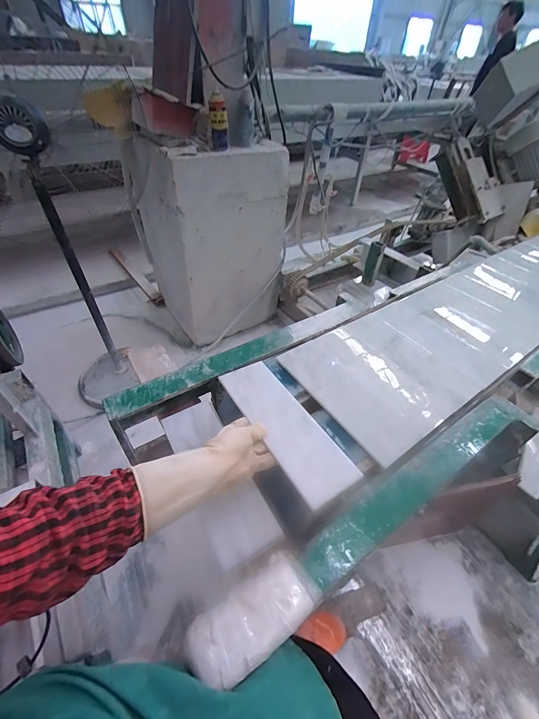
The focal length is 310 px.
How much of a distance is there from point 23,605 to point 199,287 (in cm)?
134.9

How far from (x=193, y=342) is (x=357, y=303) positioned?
1069mm

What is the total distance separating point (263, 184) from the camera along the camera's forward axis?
136.7 cm

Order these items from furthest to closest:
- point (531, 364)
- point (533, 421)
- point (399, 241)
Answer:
point (399, 241) → point (531, 364) → point (533, 421)

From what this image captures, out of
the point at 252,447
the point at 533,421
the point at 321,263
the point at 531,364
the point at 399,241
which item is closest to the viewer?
the point at 252,447

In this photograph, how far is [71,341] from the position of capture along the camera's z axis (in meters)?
1.879

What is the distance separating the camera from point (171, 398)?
642 mm

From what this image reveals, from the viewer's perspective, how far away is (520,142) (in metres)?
1.214

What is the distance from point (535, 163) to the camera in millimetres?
1254

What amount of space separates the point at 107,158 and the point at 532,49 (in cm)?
192.9

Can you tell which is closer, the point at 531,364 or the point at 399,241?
the point at 531,364

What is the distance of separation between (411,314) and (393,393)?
0.904ft

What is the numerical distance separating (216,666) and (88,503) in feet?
0.781

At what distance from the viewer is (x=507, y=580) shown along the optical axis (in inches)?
40.63

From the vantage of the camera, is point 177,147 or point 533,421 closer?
point 533,421

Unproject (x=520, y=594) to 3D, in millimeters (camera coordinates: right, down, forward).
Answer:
(817, 764, 1008)

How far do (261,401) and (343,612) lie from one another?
0.692 metres

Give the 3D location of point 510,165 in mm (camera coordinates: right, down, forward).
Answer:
(975, -785, 1254)

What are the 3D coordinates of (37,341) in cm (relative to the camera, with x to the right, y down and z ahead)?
(-135.3, -10.5, 180.9)

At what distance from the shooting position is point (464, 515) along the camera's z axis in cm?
96.0

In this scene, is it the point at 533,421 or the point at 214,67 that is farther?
the point at 214,67

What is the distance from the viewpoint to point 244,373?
63.2cm

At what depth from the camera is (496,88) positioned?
1084mm
